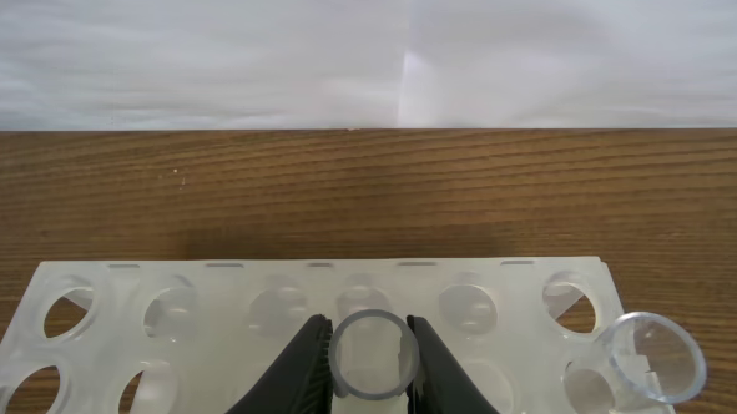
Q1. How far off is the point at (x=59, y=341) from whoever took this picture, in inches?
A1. 4.4 in

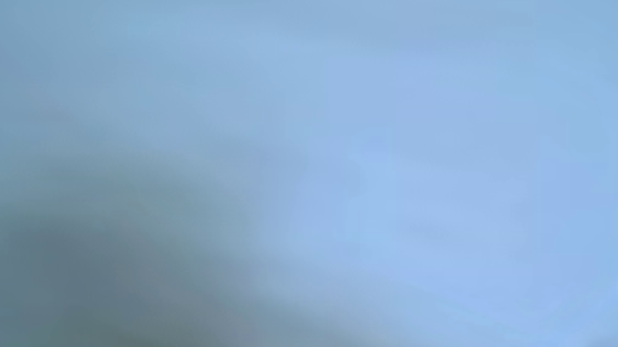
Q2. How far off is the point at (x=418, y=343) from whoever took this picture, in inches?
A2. 19.4 in

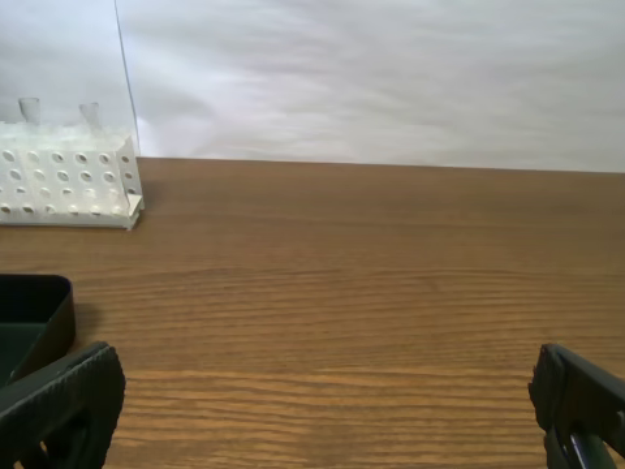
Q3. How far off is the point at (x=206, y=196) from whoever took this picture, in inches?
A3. 20.6 in

